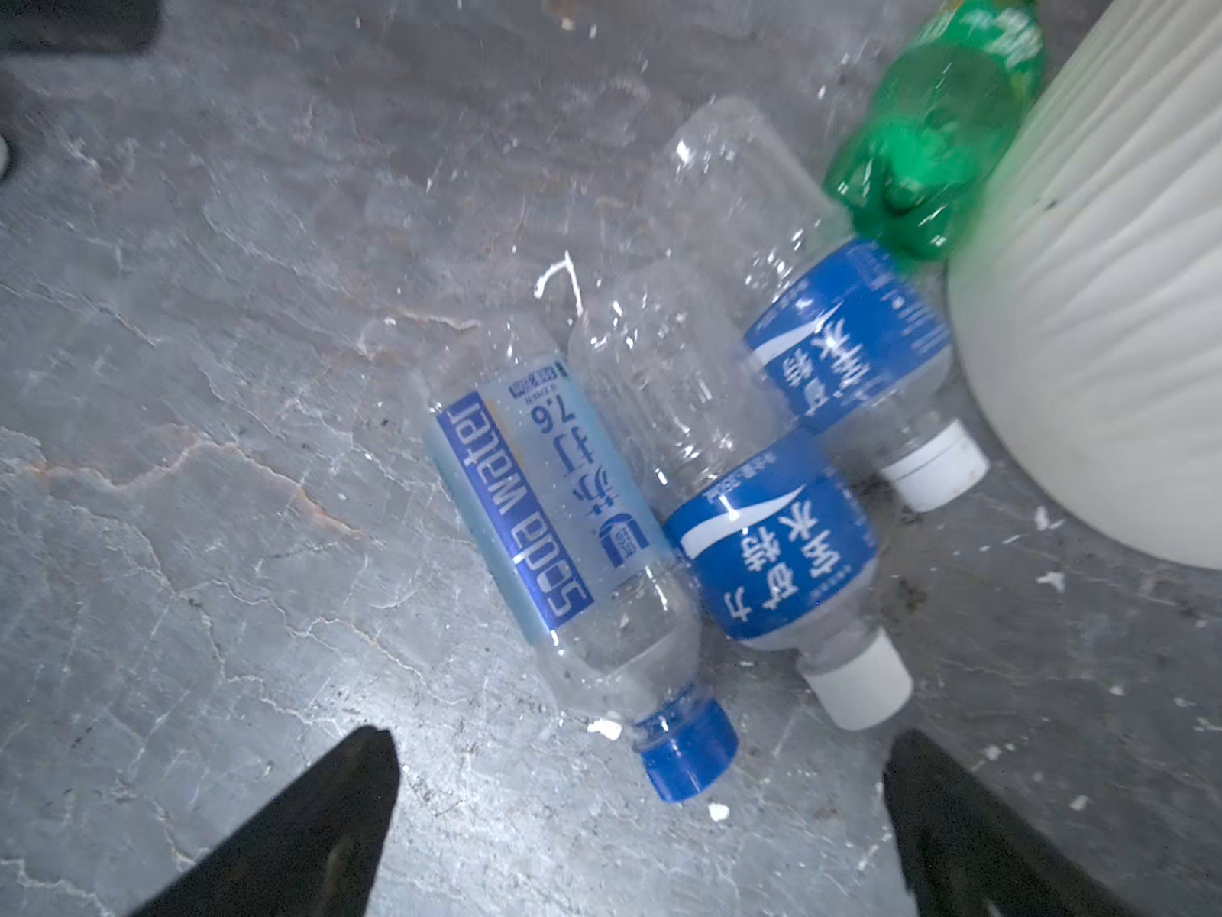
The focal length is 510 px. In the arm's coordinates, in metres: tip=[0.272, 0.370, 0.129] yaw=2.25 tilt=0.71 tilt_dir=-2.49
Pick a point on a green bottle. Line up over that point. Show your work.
Green bottle: at (910, 170)
Where the gripper would land: (630, 688)
Offset right in the picture ≈ 0.106 m
Offset up in the picture ≈ 0.171 m
Picture right, in the arm's axes = (cos(yaw), sin(yaw)) = (cos(2.25), sin(2.25)) = (-0.628, 0.778)
Picture up, in the arm's axes = (-sin(yaw), cos(yaw)) = (-0.778, -0.628)
Move = offset right * picture right + offset up * picture up = 0.106 * (-0.628, 0.778) + 0.171 * (-0.778, -0.628) = (-0.200, -0.025) m
Target = tip + move = (0.272, 0.370) + (-0.200, -0.025) = (0.072, 0.345) m
Distance to move = sqrt((-0.200)^2 + (-0.025)^2) = 0.202 m
Lined up to begin with (within 0.02 m)? 0.202 >= 0.02, so no
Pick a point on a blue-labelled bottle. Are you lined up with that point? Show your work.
Blue-labelled bottle: at (584, 565)
Where the gripper would land: (630, 688)
Offset right in the picture ≈ -0.014 m
Offset up in the picture ≈ 0.035 m
Picture right, in the arm's axes = (cos(yaw), sin(yaw)) = (cos(2.25), sin(2.25)) = (-0.628, 0.778)
Picture up, in the arm's axes = (-sin(yaw), cos(yaw)) = (-0.778, -0.628)
Move = offset right * picture right + offset up * picture up = -0.014 * (-0.628, 0.778) + 0.035 * (-0.778, -0.628) = (-0.018, -0.033) m
Target = tip + move = (0.272, 0.370) + (-0.018, -0.033) = (0.254, 0.337) m
Distance to move = sqrt((-0.018)^2 + (-0.033)^2) = 0.038 m
Lined up (within 0.02 m)? 0.038 >= 0.02, so no
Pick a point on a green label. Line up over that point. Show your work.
Green label: at (991, 30)
Where the gripper would land: (630, 688)
Offset right in the picture ≈ 0.142 m
Offset up in the picture ≈ 0.227 m
Picture right, in the arm's axes = (cos(yaw), sin(yaw)) = (cos(2.25), sin(2.25)) = (-0.628, 0.778)
Picture up, in the arm's axes = (-sin(yaw), cos(yaw)) = (-0.778, -0.628)
Move = offset right * picture right + offset up * picture up = 0.142 * (-0.628, 0.778) + 0.227 * (-0.778, -0.628) = (-0.266, -0.032) m
Target = tip + move = (0.272, 0.370) + (-0.266, -0.032) = (0.006, 0.338) m
Distance to move = sqrt((-0.266)^2 + (-0.032)^2) = 0.268 m
Lined up to begin with (within 0.02 m)? 0.268 >= 0.02, so no
